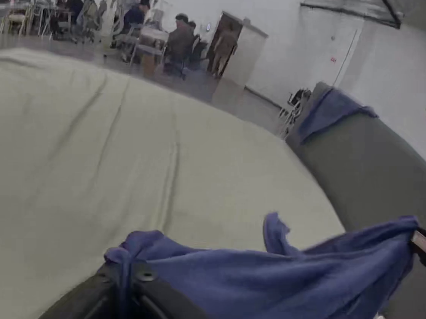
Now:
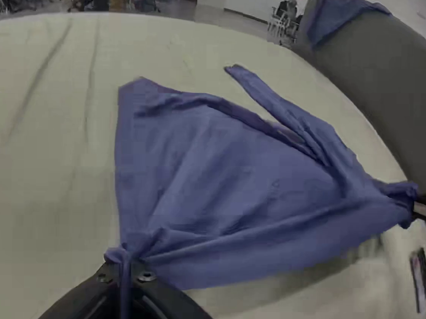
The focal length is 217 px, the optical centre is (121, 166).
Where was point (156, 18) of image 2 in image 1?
[176, 94]
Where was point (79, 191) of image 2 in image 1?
[84, 207]
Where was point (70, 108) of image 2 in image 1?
[90, 155]
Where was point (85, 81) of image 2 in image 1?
[104, 139]
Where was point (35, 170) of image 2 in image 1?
[61, 187]
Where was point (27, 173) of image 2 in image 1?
[55, 188]
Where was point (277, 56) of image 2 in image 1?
[266, 146]
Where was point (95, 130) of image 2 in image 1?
[102, 175]
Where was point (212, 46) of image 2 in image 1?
[209, 130]
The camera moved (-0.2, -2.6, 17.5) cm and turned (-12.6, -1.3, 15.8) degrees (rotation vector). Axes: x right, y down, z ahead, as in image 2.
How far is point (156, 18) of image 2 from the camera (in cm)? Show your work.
Match in image 1: (176, 94)
Lens distortion: too large to triangulate
Depth ≈ 86.9 cm
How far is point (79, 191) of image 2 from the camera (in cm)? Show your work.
Match in image 1: (84, 207)
Lens distortion: small
With the camera's turn undone = (84, 207) rotated by (12.6, 1.3, -15.8) degrees = (96, 167)
Parallax in y = 167 - 191 = -24 px
Pixels from centre = 167 - 166 = 1 px
Depth = (focal length * move down - pixels from centre * move ahead) / parallax = (217 * (-2.6) - 1 * 17.5) / (-24) = (-564.2 - 17.5) / (-24) = -581.7 / (-24) = 24.2 cm
